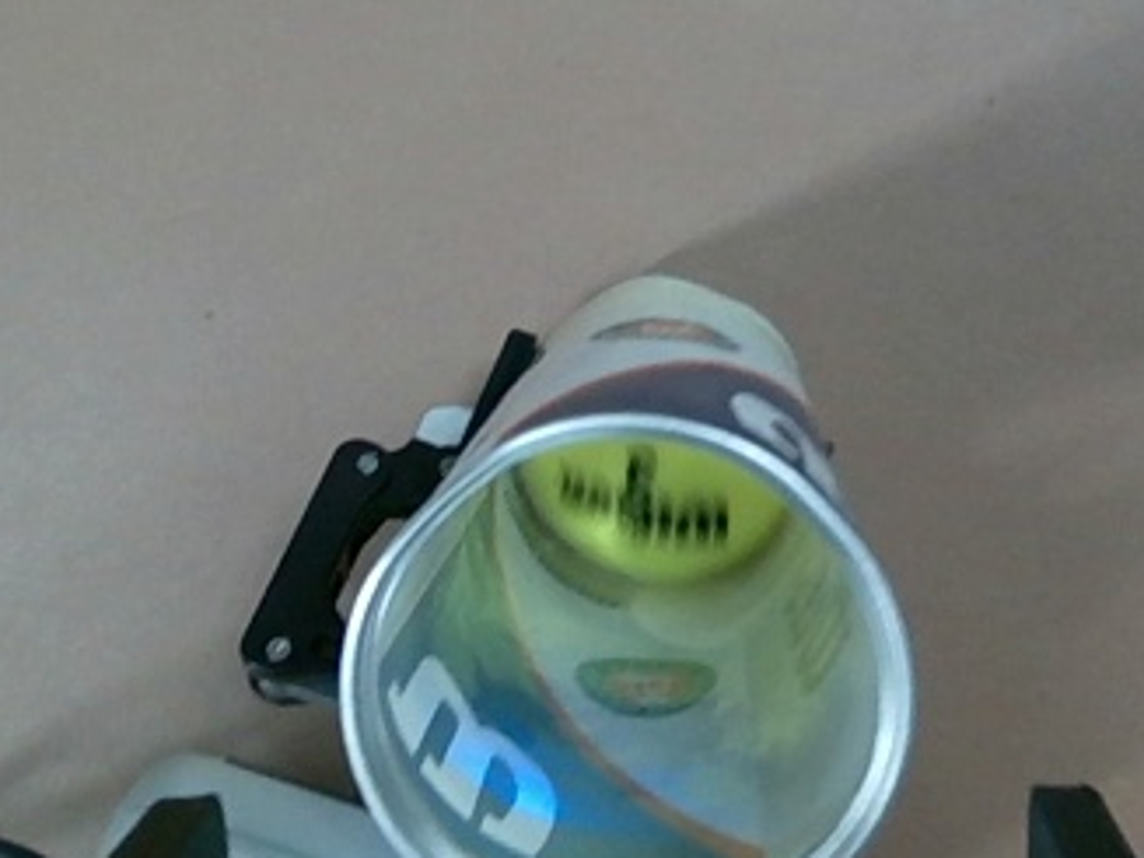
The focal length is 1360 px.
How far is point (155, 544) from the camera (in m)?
0.38
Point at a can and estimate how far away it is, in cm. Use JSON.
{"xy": [631, 691], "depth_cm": 24.5}
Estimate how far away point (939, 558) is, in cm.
38.9
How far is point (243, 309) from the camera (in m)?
0.38
